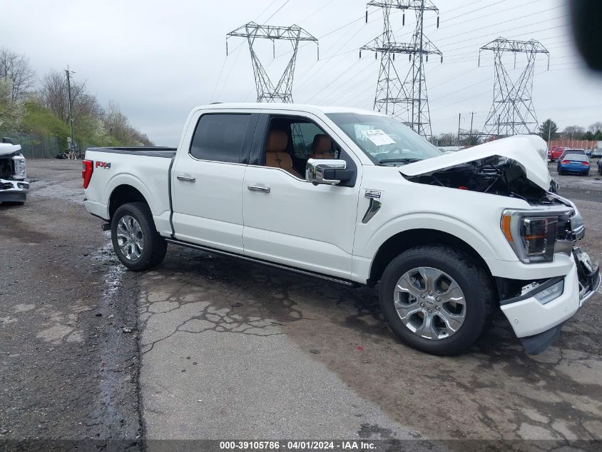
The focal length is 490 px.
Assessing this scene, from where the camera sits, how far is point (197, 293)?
541 centimetres

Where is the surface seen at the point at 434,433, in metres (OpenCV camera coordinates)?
(0.79, 1.23, 2.93)

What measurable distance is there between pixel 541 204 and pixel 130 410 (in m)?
3.36

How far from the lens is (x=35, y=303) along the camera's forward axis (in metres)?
5.03

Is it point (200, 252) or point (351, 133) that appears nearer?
point (351, 133)

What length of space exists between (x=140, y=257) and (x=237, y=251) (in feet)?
5.05

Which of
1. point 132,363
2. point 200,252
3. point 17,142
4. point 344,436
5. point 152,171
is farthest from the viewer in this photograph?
point 17,142

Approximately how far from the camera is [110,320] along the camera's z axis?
4.61 metres

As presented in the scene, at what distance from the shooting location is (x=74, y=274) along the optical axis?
613cm

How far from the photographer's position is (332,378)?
3.57 metres

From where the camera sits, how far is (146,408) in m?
3.13

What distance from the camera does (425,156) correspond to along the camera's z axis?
4839 millimetres

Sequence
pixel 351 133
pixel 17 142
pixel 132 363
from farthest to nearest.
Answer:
pixel 17 142
pixel 351 133
pixel 132 363

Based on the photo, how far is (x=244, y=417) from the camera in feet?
10.0

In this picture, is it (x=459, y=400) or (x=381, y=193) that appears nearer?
(x=459, y=400)

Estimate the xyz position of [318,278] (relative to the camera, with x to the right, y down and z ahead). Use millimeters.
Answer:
(164, 487, 4613)

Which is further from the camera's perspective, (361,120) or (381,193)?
(361,120)

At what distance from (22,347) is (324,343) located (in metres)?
2.46

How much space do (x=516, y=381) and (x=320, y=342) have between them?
1534mm

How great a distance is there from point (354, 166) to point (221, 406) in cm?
225

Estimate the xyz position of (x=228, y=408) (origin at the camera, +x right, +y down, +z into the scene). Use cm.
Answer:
(-46, 117, 315)

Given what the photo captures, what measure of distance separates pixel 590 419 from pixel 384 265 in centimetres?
189

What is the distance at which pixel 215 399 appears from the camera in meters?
3.26
